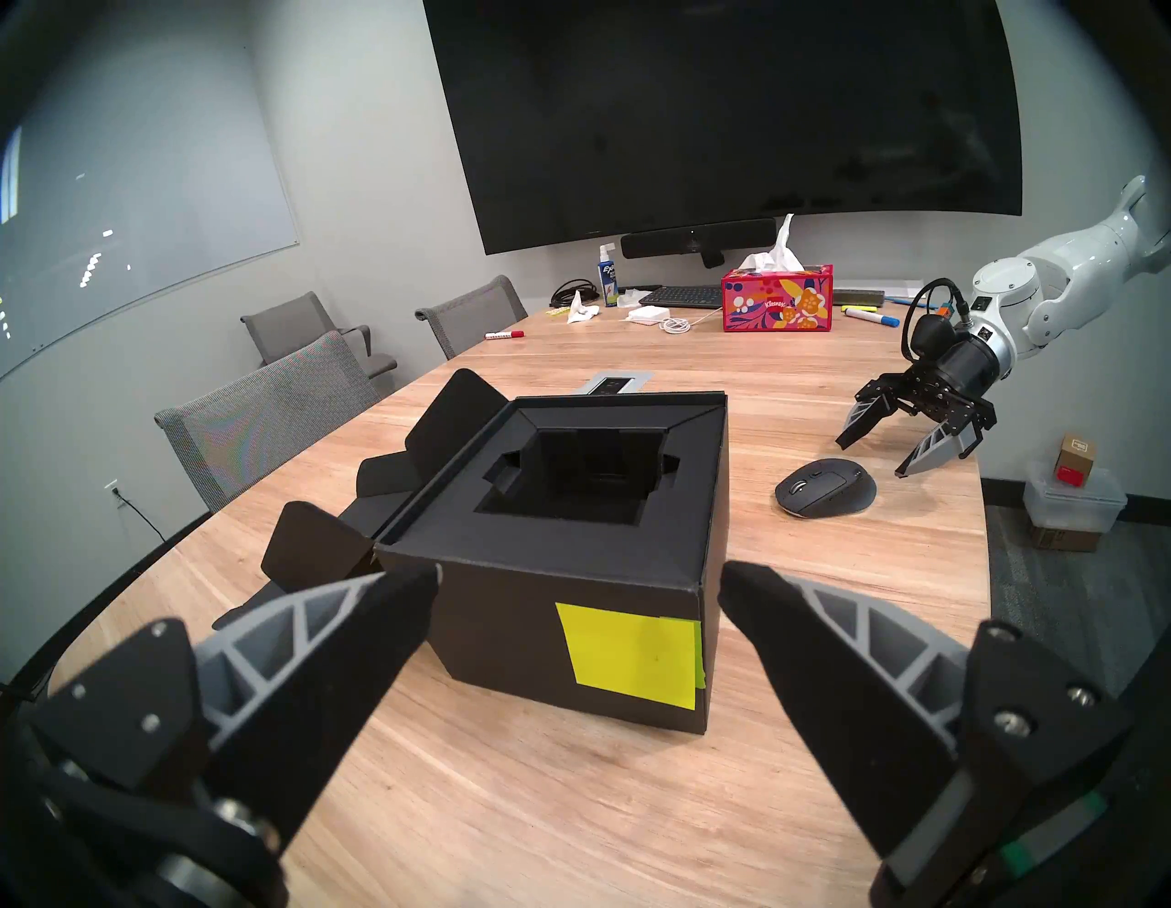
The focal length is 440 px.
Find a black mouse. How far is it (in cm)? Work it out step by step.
Pixel: (831, 487)
Edges: (775, 495), (873, 481)
Size in pixels = √((873 - 775)² + (495 - 481)²) = 99 px
Physical size ≈ 10.4 cm
Depth = focal length · physical size / size in pixels = 440 · 10.4 / 99 = 46.2 cm
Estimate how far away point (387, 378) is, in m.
2.478
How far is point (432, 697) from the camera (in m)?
0.347
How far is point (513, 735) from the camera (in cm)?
31.0
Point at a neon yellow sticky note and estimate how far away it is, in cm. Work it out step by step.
Pixel: (644, 657)
Edges: (568, 648), (701, 666)
Size in pixels = √((701 - 568)² + (666 - 648)²) = 134 px
Physical size ≈ 7.9 cm
Depth = focal length · physical size / size in pixels = 440 · 7.9 / 134 = 25.9 cm
